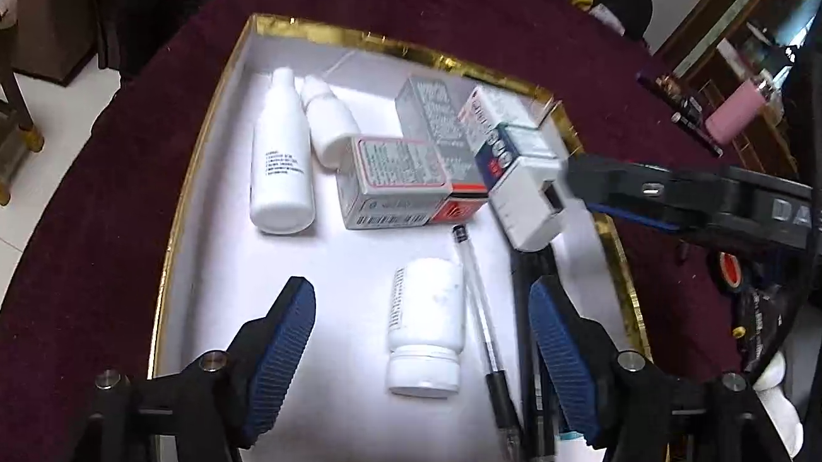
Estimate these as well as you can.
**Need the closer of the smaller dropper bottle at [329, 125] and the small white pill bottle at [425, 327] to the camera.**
the small white pill bottle

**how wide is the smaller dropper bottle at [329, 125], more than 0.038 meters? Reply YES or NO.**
NO

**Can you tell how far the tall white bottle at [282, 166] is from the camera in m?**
0.168 meters

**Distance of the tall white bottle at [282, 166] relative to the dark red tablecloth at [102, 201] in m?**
0.096 meters

